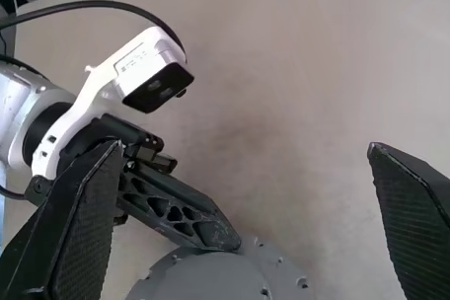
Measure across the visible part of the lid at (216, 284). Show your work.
True size ≈ 8.1 cm
Endpoints: (134, 284), (307, 284)
Size in the image = 307 - 134 = 173 px
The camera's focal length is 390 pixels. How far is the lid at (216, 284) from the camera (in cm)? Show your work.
Distance = focal length * true size / size in the image = 390 * 8.1 / 173 = 18.3 cm
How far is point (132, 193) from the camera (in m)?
0.197
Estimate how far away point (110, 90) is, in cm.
21.3
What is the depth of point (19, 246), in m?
0.067
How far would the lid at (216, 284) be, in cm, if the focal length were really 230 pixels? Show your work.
Distance = focal length * true size / size in the image = 230 * 8.1 / 173 = 10.8 cm
